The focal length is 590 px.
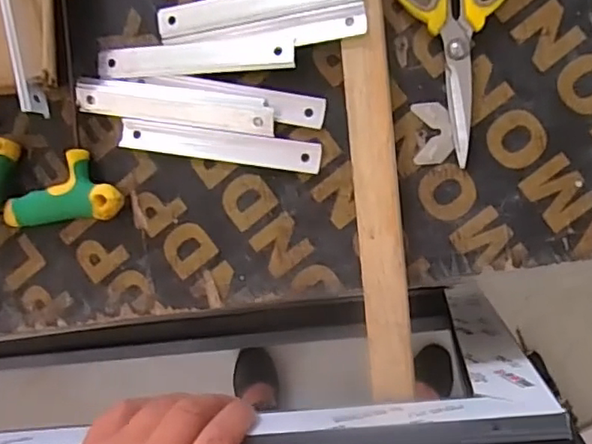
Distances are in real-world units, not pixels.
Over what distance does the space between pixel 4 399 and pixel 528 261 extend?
4.828 ft

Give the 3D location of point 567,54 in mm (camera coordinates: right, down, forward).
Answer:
(166, -102, 355)

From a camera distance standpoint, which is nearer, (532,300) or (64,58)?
(64,58)

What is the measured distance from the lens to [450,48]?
361 millimetres

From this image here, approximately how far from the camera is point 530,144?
1.179ft

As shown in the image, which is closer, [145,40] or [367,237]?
[367,237]

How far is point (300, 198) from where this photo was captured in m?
0.388

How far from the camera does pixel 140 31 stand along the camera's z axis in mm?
411

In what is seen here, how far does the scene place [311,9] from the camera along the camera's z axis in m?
0.373

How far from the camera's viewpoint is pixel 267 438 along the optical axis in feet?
1.099

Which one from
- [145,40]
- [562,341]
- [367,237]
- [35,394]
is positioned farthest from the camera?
[35,394]

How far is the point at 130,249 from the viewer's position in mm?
415

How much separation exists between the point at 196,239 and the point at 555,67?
254mm

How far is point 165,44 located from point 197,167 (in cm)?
8.5

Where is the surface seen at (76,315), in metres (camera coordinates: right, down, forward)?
(-0.152, 0.065, 0.421)

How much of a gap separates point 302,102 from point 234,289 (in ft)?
0.432

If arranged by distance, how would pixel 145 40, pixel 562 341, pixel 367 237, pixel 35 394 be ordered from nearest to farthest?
1. pixel 367 237
2. pixel 145 40
3. pixel 562 341
4. pixel 35 394

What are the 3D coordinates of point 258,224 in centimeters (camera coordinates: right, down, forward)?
(-2.5, 0.2, 39.6)

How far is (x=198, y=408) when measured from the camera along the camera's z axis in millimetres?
340

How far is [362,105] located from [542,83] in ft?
0.365

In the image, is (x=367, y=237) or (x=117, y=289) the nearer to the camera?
(x=367, y=237)

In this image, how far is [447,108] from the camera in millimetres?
369

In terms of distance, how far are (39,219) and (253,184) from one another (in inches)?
5.93
